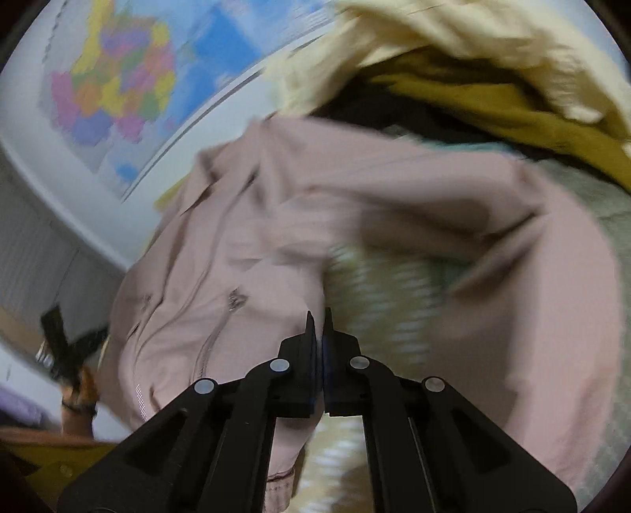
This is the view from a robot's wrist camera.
what depth is point 137,141 at
Measure in cm.
Answer: 44.8 cm
If I'm looking through this camera, how far away is point 192,107? Measure in cm.
Answer: 37.0 cm
camera to point 226,105 distance pls
Measure in cm.
Answer: 36.8 cm
What's the distance to point 330,441 from the camera position? Measure in cm.
Answer: 11.9 cm
Tell me the distance from the viewpoint to point 405,87. Measure in cm.
Answer: 15.5 cm
i need the depth for point 317,452
Measure in cm.
Answer: 11.8 cm
